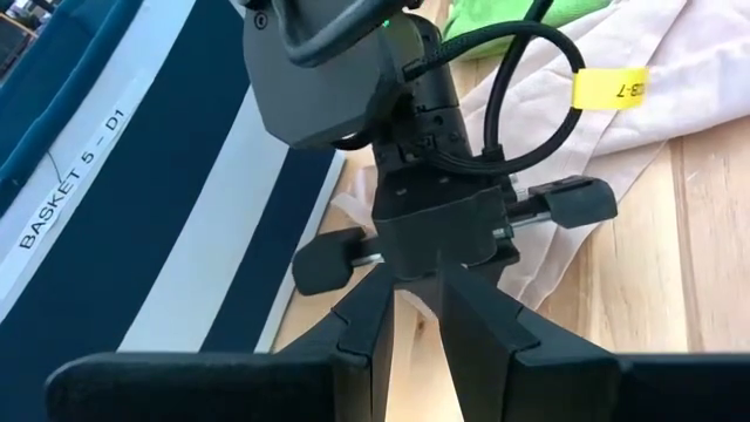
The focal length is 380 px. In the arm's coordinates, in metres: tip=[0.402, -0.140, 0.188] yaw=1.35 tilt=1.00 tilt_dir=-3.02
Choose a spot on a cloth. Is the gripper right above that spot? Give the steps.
Cloth: at (683, 36)
Where the gripper would land: (528, 380)
Offset right in the picture ≈ 0.172 m
Offset up in the picture ≈ 0.241 m
Picture right, in the arm's axes = (cos(yaw), sin(yaw)) = (cos(1.35), sin(1.35)) = (0.219, 0.976)
Picture up, in the arm's axes = (-sin(yaw), cos(yaw)) = (-0.976, 0.219)
Move = offset right × picture right + offset up × picture up = 0.172 × (0.219, 0.976) + 0.241 × (-0.976, 0.219) = (-0.198, 0.221) m
Target = tip + move = (0.402, -0.140) + (-0.198, 0.221) = (0.204, 0.081) m
Distance to move = √((-0.198)² + 0.221²) = 0.297 m
Lined up (within 0.02 m)? 0.297 ≥ 0.02, so no
